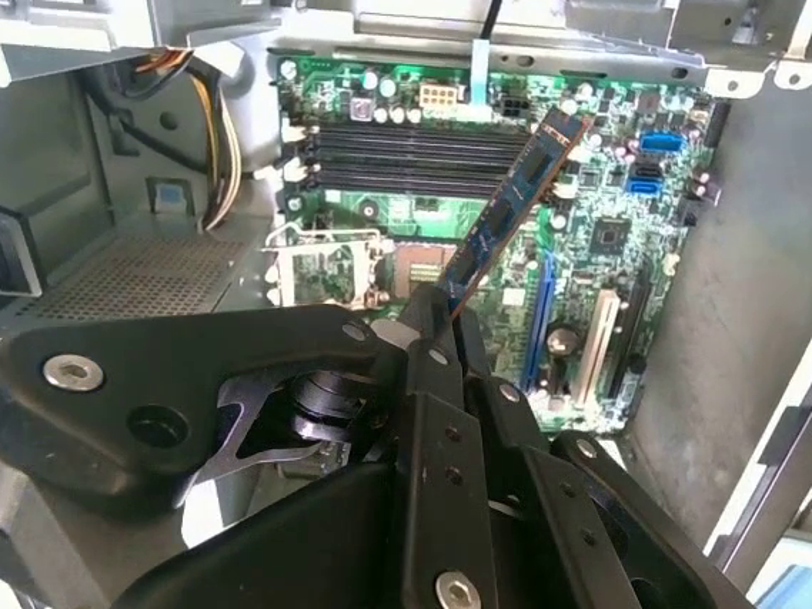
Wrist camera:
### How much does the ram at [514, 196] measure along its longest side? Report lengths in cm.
5.5

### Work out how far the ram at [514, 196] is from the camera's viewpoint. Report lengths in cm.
15.0

